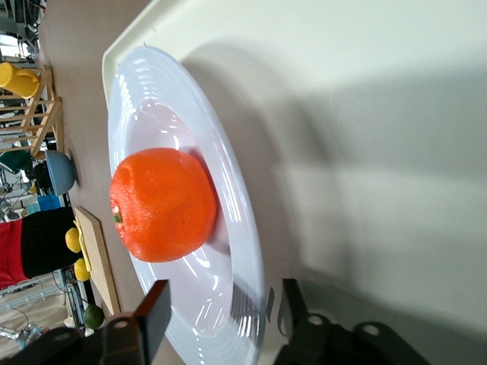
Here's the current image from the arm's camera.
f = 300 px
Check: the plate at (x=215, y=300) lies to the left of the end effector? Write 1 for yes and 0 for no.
1
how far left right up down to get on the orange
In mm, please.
37 mm to the left; 48 mm up
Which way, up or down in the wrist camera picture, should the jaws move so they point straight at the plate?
down
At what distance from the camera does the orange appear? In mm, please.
about 171 mm
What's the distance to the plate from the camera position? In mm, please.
about 212 mm
